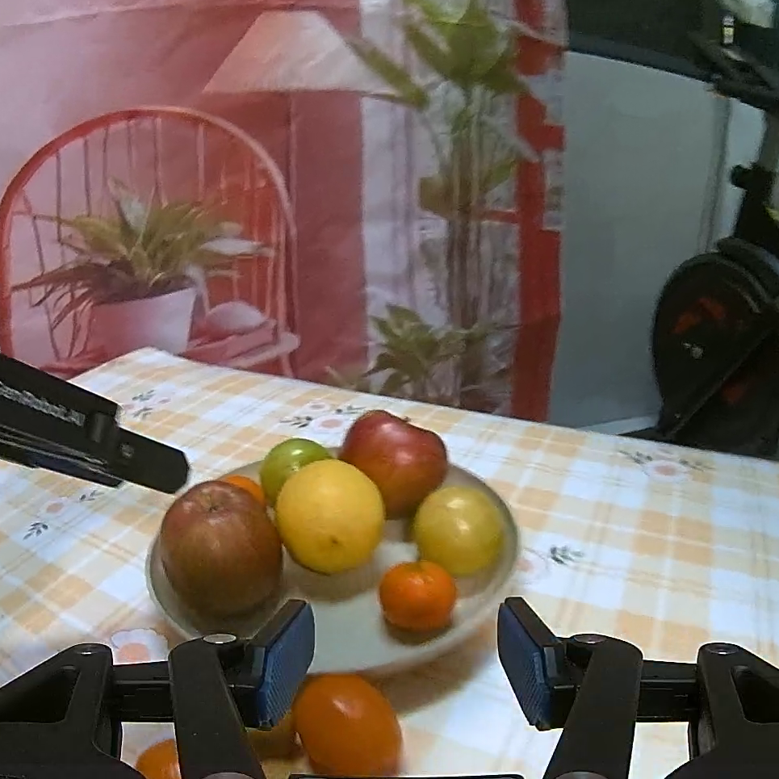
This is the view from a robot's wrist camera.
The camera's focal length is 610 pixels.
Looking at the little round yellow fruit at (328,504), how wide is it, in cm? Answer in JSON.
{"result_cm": 5.4}
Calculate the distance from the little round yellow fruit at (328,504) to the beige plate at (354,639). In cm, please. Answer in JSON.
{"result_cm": 6.6}
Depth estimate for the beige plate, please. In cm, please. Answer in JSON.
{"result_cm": 27.5}
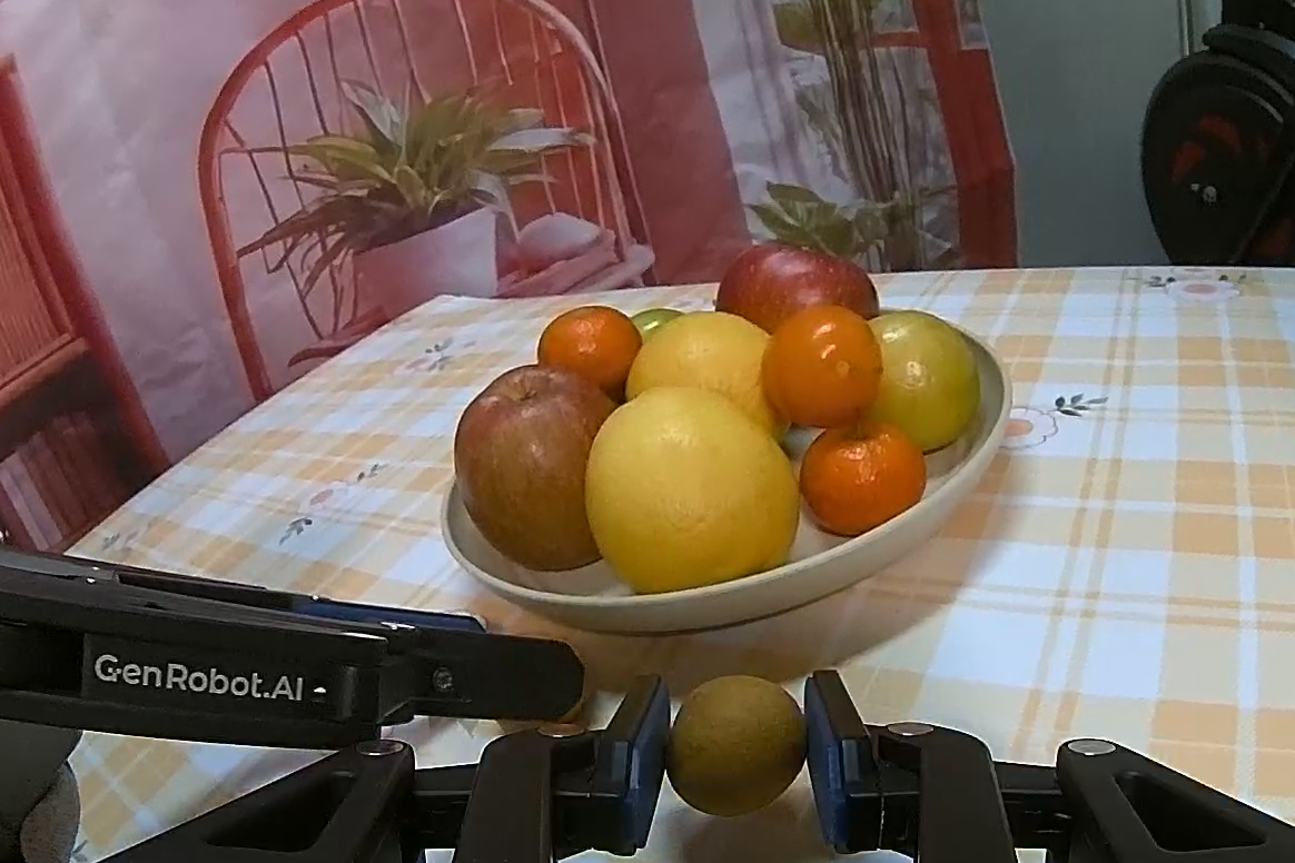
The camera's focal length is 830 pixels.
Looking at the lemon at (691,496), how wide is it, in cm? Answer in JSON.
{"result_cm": 5.5}
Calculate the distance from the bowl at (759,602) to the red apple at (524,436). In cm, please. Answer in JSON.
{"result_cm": 9.1}
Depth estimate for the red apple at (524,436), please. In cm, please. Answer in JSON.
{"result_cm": 24.2}
